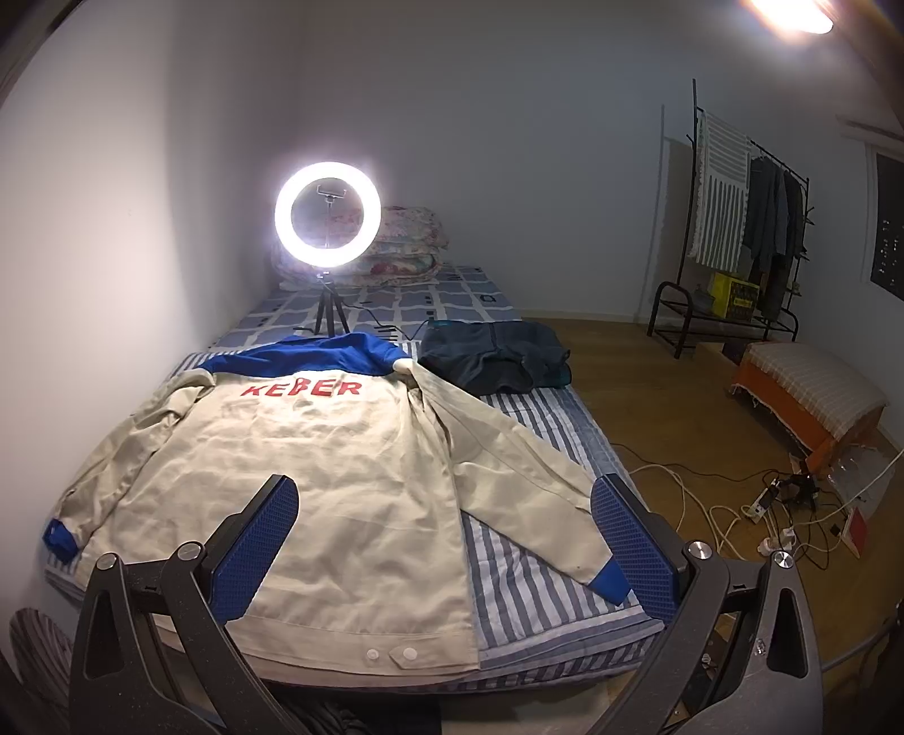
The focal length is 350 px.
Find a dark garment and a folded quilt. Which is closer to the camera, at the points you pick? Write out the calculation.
Dark garment: at (498, 355), depth ~ 70.1 cm
Folded quilt: at (407, 249), depth ~ 135.9 cm
Comparison: 70.1 < 135.9
Closer to the camera: dark garment
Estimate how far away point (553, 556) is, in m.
0.368
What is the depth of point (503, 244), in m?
1.898
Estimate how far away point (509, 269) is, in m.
1.971
